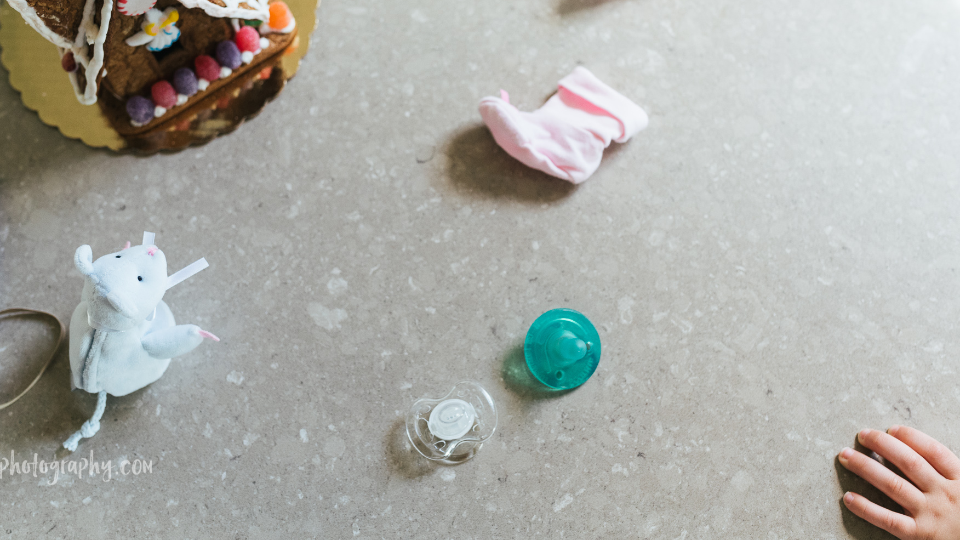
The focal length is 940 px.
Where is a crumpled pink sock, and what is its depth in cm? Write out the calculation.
Location: (564, 126)
Endpoints: (492, 135), (645, 117)
Size in pixels = sqrt((645 - 492)^2 + (135 - 117)^2) = 154 px
True size ≈ 8.3 cm
Distance = focal length * true size / size in pixels = 940 * 8.3 / 154 = 50.7 cm
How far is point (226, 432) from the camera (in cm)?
46.8
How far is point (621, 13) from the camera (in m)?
0.544
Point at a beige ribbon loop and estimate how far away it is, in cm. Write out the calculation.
Location: (44, 367)
Endpoints: (4, 408), (37, 310)
Size in pixels = sqrt((37 - 4)^2 + (408 - 310)^2) = 103 px
True size ≈ 5.3 cm
Distance = focal length * true size / size in pixels = 940 * 5.3 / 103 = 48.4 cm
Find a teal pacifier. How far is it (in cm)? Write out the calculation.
Location: (562, 348)
Endpoints: (562, 309), (562, 389)
Size in pixels = 389 - 309 = 80 px
True size ≈ 4.0 cm
Distance = focal length * true size / size in pixels = 940 * 4.0 / 80 = 47.0 cm
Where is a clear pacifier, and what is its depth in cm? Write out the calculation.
Location: (452, 423)
Endpoints: (411, 444), (493, 402)
Size in pixels = sqrt((493 - 411)^2 + (444 - 402)^2) = 92 px
True size ≈ 4.6 cm
Distance = focal length * true size / size in pixels = 940 * 4.6 / 92 = 47.0 cm
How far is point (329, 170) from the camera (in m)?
0.509
